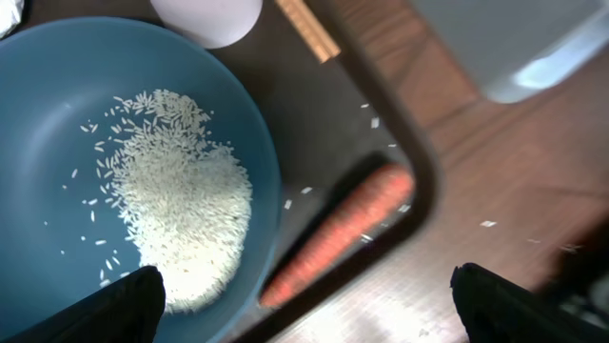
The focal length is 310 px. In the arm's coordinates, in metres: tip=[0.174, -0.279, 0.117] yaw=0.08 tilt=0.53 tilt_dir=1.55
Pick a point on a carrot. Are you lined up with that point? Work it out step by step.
Carrot: pixel (339, 233)
Going straight down, the gripper lands at: (295, 232)
Offset right in the image ≈ 0.027 m
Offset up in the image ≈ 0.002 m
Image right, in the arm's axes = (cos(yaw), sin(yaw)) = (cos(0.08), sin(0.08)) = (0.997, 0.080)
Image up, in the arm's axes = (-sin(yaw), cos(yaw)) = (-0.080, 0.997)
Move = offset right × image right + offset up × image up = 0.027 × (0.997, 0.080) + 0.002 × (-0.080, 0.997) = (0.027, 0.004) m
Goal = tip + move = (0.174, -0.279) + (0.027, 0.004) = (0.201, -0.275) m
Length of the move = √(0.027² + 0.004²) = 0.027 m
Lined up (within 0.02 m)? 0.027 ≥ 0.02, so no
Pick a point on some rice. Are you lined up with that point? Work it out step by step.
Rice: pixel (181, 199)
Going straight down, the gripper lands at: (295, 232)
Offset right in the image ≈ -0.077 m
Offset up in the image ≈ 0.022 m
Image right, in the arm's axes = (cos(yaw), sin(yaw)) = (cos(0.08), sin(0.08)) = (0.997, 0.080)
Image up, in the arm's axes = (-sin(yaw), cos(yaw)) = (-0.080, 0.997)
Move = offset right × image right + offset up × image up = -0.077 × (0.997, 0.080) + 0.022 × (-0.080, 0.997) = (-0.079, 0.016) m
Goal = tip + move = (0.174, -0.279) + (-0.079, 0.016) = (0.095, -0.263) m
Length of the move = √((-0.079)² + 0.016²) = 0.081 m
Lined up (within 0.02 m)? 0.081 ≥ 0.02, so no
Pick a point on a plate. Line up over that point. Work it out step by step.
Plate: pixel (57, 113)
Going straight down, the gripper lands at: (295, 232)
Offset right in the image ≈ -0.158 m
Offset up in the image ≈ 0.079 m
Image right, in the arm's axes = (cos(yaw), sin(yaw)) = (cos(0.08), sin(0.08)) = (0.997, 0.080)
Image up, in the arm's axes = (-sin(yaw), cos(yaw)) = (-0.080, 0.997)
Move = offset right × image right + offset up × image up = -0.158 × (0.997, 0.080) + 0.079 × (-0.080, 0.997) = (-0.164, 0.066) m
Goal = tip + move = (0.174, -0.279) + (-0.164, 0.066) = (0.010, -0.213) m
Length of the move = √((-0.164)² + 0.066²) = 0.177 m
Lined up to begin with (within 0.02 m)? 0.177 ≥ 0.02, so no
